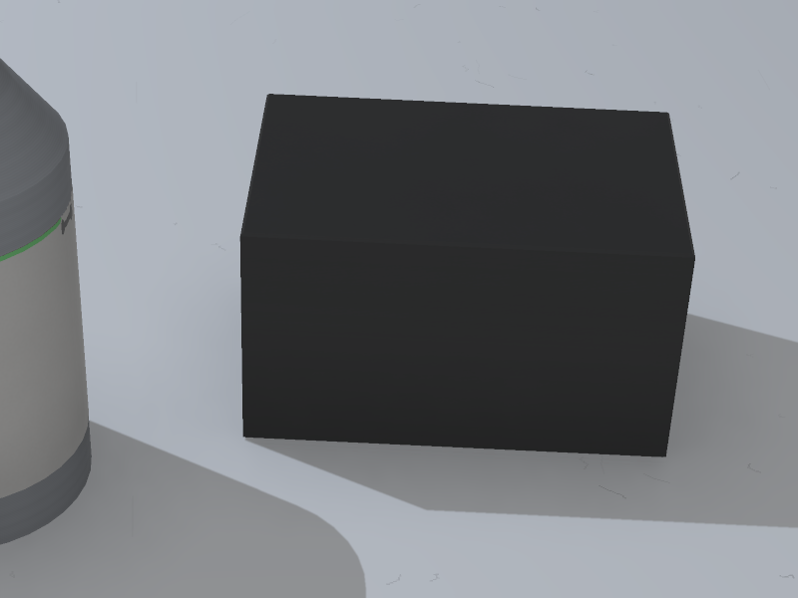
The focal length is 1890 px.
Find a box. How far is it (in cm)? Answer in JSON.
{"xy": [464, 276], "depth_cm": 48.3}
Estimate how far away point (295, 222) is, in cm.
48.3
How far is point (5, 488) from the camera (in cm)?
46.8
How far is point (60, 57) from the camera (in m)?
0.698
